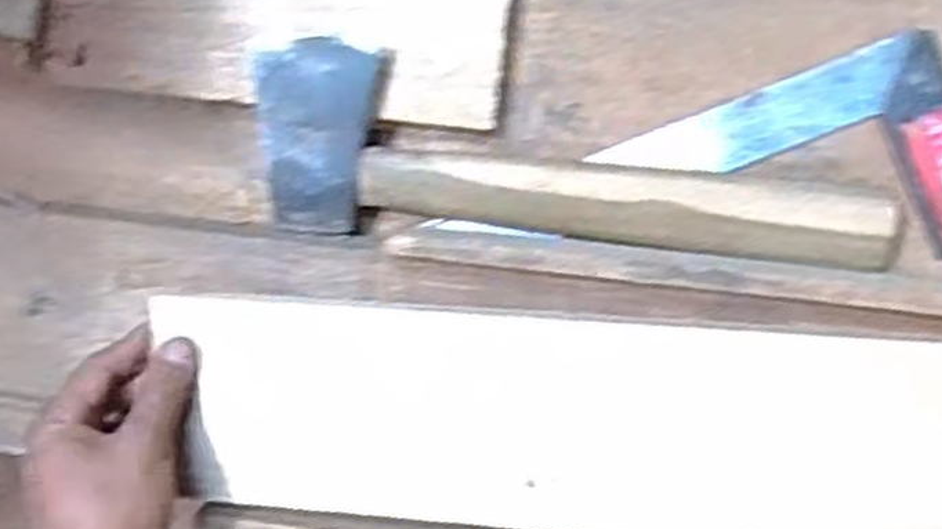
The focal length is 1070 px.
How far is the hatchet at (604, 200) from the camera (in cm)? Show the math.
Edge pixels: (266, 167), (897, 208)
Actual span ≈ 34.8 cm
Apparent span = √((897 - 266)² + (208 - 167)²) = 632 px
Depth = focal length × actual span / apparent span = 1070 × 34.8 / 632 = 58.9 cm
